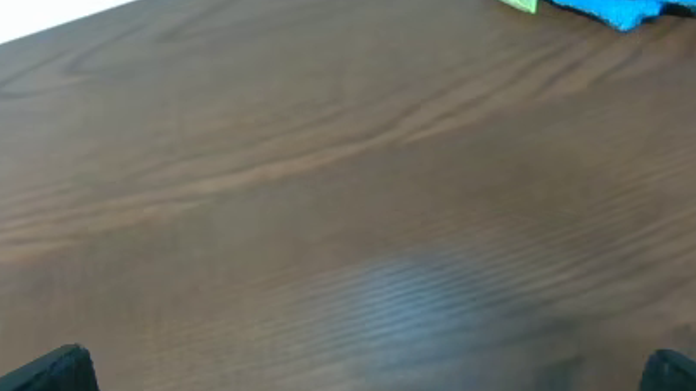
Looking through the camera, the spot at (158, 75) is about 53.6 cm away.
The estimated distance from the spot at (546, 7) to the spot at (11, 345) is 47.1 cm.
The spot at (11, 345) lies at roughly 37.0 cm from the camera.
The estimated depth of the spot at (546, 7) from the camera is 46.2 cm.
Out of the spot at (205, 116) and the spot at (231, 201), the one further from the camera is the spot at (205, 116).
